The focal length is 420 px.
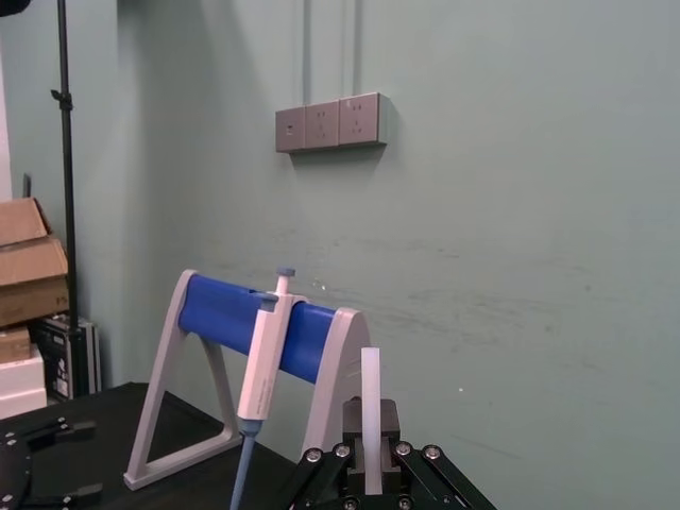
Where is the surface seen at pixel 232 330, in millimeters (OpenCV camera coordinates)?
(-126, 78, 472)

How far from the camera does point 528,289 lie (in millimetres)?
642

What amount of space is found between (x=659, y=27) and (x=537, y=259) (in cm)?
33.1

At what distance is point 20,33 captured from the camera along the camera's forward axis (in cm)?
187.7

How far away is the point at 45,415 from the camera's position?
0.687 m

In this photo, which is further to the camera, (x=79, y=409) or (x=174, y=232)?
(x=174, y=232)

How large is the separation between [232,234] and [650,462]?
925 mm

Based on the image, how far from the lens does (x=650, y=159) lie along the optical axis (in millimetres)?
540

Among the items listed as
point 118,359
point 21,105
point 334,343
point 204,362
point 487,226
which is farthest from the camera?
point 21,105

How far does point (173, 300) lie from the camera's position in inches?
21.36

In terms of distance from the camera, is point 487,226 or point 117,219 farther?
point 117,219

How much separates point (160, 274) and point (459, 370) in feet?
3.155

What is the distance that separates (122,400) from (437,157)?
707 millimetres

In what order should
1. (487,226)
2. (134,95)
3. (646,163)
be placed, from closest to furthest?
(646,163), (487,226), (134,95)

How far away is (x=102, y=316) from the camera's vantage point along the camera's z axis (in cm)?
156.4

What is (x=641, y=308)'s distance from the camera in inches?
21.91

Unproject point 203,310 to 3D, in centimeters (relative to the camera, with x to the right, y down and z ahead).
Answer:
(-17.2, 6.0, 51.1)

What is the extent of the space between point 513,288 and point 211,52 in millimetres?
927

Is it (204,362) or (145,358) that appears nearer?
(204,362)

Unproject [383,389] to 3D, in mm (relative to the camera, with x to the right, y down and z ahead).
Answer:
(76, 249, 817)

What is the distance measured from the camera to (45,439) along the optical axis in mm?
404

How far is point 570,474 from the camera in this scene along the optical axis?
62.5 cm

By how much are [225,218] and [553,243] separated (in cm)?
76.7
